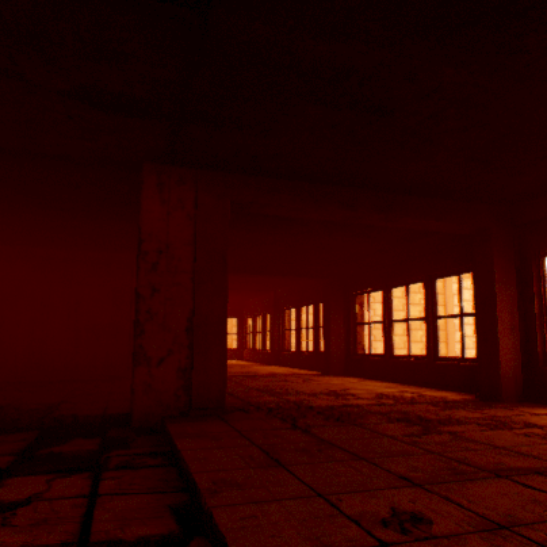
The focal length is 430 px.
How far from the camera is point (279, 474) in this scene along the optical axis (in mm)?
2397

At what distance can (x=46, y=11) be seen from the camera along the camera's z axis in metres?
2.57

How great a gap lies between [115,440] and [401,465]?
99.8 inches

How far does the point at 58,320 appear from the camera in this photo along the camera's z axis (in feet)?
28.3

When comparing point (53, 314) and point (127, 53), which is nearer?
point (127, 53)

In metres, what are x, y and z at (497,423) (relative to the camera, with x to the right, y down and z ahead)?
(2.12, 1.43, 4.11)

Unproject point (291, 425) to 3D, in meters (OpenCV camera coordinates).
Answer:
(0.16, 1.38, 3.85)

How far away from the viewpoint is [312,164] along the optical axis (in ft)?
15.5

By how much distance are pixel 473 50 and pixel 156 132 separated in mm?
2612

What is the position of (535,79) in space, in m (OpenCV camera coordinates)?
(1.89, -1.40, 3.26)

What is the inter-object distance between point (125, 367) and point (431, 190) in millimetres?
6798

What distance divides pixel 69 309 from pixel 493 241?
25.5ft

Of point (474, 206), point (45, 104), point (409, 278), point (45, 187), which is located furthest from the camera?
point (409, 278)

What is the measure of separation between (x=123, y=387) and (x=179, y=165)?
4061mm

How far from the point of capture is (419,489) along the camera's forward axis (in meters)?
2.18

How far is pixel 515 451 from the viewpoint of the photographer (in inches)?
118

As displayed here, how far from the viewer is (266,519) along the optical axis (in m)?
1.77

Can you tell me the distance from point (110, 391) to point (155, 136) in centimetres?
407

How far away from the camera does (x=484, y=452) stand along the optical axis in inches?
116

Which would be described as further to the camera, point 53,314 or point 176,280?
point 53,314

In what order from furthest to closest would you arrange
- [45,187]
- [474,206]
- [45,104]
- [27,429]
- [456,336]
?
[456,336]
[474,206]
[45,187]
[27,429]
[45,104]

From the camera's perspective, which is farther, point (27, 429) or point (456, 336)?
point (456, 336)

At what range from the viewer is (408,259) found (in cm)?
848
